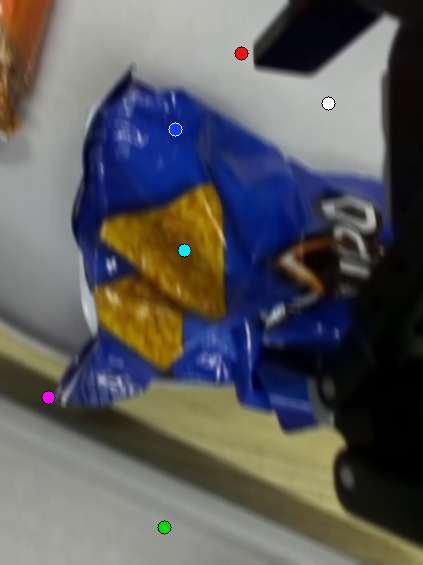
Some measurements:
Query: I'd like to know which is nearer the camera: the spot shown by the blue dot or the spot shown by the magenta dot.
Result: the spot shown by the blue dot
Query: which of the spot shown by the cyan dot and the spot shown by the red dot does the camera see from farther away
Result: the spot shown by the red dot
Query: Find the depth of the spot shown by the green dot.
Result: 8.0 inches
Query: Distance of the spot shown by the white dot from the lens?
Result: 8.8 inches
